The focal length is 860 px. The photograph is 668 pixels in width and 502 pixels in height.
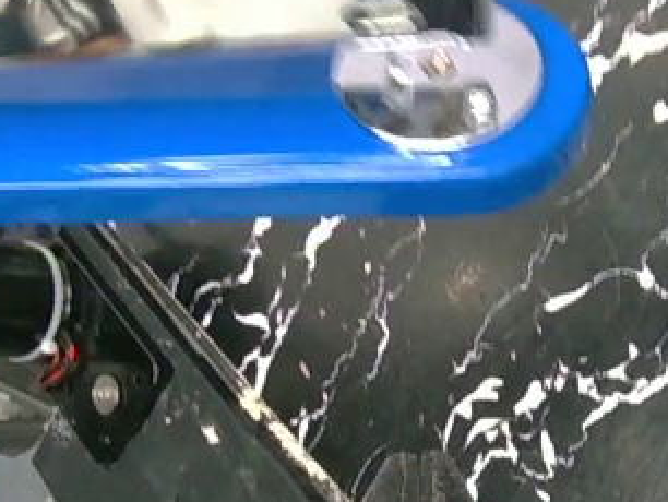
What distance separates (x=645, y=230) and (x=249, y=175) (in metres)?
0.215

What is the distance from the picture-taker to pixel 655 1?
0.992 feet

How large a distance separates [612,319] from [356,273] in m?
0.116

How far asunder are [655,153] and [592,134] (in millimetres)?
26

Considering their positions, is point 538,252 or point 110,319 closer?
point 538,252

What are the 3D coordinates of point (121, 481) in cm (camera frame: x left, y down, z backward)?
(11.0, 12.0, -44.7)

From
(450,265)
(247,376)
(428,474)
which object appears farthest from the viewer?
(247,376)

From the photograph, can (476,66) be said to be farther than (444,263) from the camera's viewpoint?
No

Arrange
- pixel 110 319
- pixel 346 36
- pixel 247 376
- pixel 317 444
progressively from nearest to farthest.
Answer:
pixel 346 36 < pixel 317 444 < pixel 247 376 < pixel 110 319

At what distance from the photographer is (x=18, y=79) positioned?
121 millimetres

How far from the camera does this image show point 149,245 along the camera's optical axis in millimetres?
454

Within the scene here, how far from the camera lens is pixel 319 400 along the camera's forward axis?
0.371 m

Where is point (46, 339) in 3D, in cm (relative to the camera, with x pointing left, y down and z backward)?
(15.2, 4.8, -47.3)

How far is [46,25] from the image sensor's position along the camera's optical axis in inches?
4.21

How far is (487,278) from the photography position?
32.7 centimetres

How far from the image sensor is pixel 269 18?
0.338 feet

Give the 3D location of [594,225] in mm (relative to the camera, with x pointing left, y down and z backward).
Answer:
(-94, -9, -303)

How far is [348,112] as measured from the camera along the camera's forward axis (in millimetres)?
113

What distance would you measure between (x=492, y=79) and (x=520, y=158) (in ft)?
0.039

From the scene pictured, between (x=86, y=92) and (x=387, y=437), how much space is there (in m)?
0.251

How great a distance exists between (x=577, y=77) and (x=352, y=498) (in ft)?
0.892

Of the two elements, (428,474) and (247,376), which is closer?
(428,474)

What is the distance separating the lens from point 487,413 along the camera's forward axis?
12.53 inches
